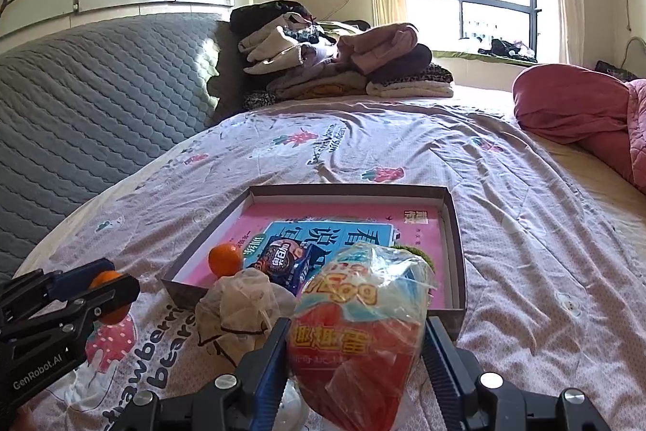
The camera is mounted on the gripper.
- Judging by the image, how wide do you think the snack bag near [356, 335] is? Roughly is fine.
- 4cm
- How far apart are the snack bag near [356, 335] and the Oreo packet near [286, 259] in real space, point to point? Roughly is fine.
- approx 21cm
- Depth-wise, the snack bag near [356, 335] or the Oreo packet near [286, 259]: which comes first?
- Closer: the snack bag
